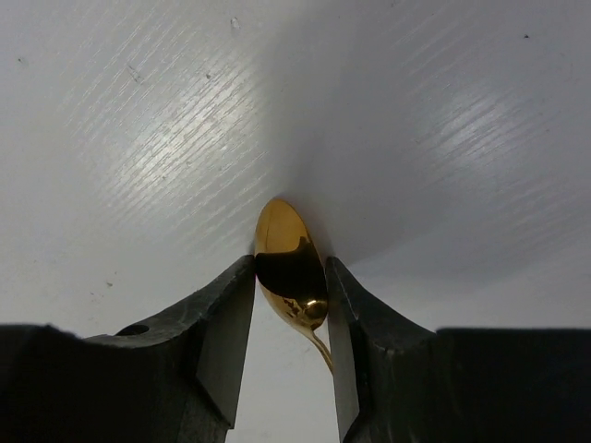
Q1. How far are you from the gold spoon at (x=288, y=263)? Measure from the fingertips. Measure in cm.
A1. 1.0 cm.

